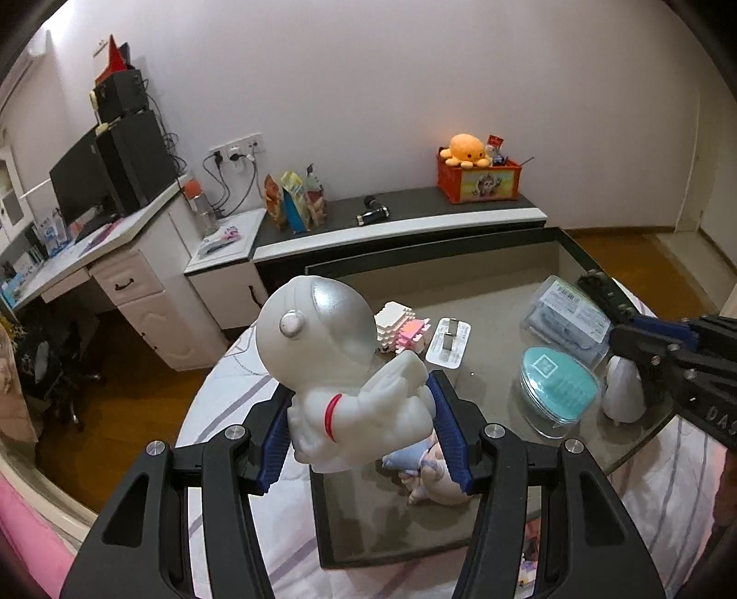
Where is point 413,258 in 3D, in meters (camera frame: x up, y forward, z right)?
(0.042, 0.260, 0.048)

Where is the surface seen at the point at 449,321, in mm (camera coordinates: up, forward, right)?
(-13, 191, 61)

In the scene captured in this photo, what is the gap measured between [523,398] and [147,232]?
1.063m

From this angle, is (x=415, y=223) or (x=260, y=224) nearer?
(x=415, y=223)

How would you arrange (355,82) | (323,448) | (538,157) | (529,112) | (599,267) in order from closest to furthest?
(323,448) → (599,267) → (355,82) → (529,112) → (538,157)

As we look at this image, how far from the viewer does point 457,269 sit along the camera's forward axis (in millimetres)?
271

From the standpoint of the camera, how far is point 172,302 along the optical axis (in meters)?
0.863

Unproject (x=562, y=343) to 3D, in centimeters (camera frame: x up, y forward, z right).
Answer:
(-3.5, 20.1, 17.4)

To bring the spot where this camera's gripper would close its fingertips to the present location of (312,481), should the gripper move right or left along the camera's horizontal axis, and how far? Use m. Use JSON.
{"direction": "left", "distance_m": 0.025}

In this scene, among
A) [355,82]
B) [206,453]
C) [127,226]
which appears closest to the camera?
[206,453]

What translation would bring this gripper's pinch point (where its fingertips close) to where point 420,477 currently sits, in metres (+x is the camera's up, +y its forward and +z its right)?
(-0.068, 0.013, 0.035)

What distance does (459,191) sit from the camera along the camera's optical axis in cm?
102.9

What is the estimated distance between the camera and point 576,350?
0.615 feet

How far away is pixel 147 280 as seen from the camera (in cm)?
76.6

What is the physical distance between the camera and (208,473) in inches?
2.17

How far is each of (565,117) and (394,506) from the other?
168.9cm

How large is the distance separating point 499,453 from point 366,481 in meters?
0.134

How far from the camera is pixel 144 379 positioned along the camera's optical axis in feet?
3.705

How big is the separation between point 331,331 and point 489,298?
0.225 metres

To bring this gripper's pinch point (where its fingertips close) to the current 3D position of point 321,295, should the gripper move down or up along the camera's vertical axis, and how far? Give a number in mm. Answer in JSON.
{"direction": "up", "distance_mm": 38}

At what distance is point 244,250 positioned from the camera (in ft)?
3.137

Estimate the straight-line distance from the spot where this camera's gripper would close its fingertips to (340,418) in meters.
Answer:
0.047

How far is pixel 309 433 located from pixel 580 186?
188.3 centimetres

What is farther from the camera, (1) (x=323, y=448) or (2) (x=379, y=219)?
(2) (x=379, y=219)

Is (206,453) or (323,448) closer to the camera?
(206,453)

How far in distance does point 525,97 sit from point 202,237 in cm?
162.8

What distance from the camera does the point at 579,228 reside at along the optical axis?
1418 mm
